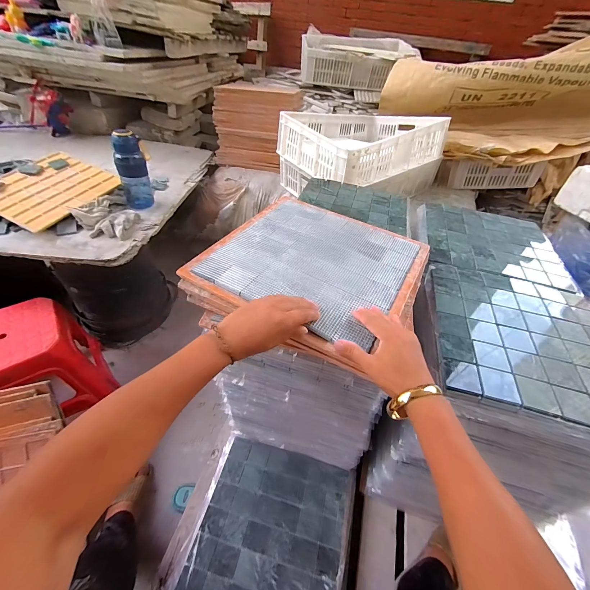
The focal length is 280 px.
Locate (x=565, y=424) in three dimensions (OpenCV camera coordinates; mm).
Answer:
(371, 178, 390)

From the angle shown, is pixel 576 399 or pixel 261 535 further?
pixel 261 535

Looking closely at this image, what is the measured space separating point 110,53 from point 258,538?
1.55 metres

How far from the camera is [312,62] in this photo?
1388mm

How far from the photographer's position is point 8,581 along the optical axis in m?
0.18

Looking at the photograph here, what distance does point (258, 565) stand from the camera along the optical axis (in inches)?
23.07

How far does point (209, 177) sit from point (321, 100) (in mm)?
743

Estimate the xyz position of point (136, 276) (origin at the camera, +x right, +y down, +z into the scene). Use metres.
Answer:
(-0.623, -0.073, 1.117)

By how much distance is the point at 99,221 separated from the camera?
0.86 metres

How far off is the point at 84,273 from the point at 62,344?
10.69 inches

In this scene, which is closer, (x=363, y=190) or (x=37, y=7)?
(x=363, y=190)

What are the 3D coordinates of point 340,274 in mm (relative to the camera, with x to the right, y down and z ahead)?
(79, -36, 490)

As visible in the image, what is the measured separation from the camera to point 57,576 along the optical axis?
0.20 m

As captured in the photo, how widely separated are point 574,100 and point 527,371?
4.259ft

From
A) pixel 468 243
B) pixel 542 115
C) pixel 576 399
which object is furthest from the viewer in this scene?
pixel 542 115

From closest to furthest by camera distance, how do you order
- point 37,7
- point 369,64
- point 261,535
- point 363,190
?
point 261,535, point 363,190, point 37,7, point 369,64

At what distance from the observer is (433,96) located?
120.0 centimetres

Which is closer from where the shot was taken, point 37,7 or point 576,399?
point 576,399

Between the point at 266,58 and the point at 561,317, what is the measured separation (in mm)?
2731

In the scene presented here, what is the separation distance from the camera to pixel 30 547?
7.55 inches

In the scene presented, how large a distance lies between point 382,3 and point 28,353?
8.773 feet

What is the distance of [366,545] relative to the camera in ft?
2.21

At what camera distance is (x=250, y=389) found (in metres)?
0.59
